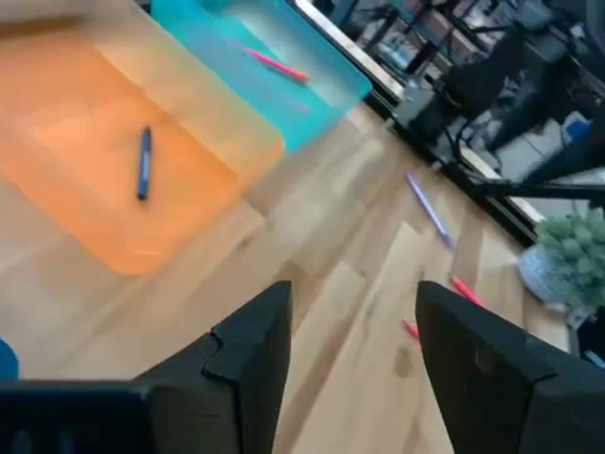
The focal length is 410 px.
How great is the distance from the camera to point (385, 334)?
0.406m

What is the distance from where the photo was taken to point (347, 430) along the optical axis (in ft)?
1.060

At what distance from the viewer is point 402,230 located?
533mm

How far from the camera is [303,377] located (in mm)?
331

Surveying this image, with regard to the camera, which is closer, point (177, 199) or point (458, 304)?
point (458, 304)

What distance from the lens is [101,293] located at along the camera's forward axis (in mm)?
291

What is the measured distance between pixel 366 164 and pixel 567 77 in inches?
12.41

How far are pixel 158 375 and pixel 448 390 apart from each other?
2.37 inches

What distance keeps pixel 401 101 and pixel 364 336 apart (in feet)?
1.584

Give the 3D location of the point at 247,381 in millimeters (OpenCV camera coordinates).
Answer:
(-8, 24, 63)

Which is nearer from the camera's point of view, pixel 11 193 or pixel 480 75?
pixel 11 193

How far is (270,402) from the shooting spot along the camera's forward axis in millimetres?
82

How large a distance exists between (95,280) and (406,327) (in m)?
0.298

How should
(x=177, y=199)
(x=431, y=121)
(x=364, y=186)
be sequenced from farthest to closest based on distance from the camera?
(x=431, y=121), (x=364, y=186), (x=177, y=199)

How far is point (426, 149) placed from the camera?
2.247 feet

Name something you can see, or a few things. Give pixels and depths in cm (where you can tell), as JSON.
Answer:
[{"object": "blue pen", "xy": [144, 163], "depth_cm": 36.9}, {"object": "orange bin", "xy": [57, 150]}]

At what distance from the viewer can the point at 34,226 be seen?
295mm

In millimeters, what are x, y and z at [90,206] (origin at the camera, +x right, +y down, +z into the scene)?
(-139, -14, 275)
